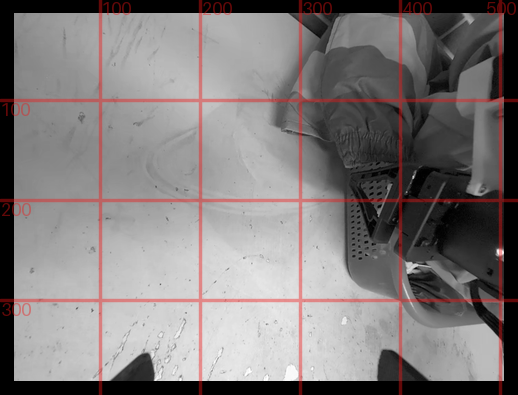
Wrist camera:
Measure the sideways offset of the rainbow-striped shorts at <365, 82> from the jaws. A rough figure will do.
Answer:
right: 11 centimetres
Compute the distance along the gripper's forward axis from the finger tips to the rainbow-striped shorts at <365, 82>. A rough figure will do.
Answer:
approximately 21 centimetres
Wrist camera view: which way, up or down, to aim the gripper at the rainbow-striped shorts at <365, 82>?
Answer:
up
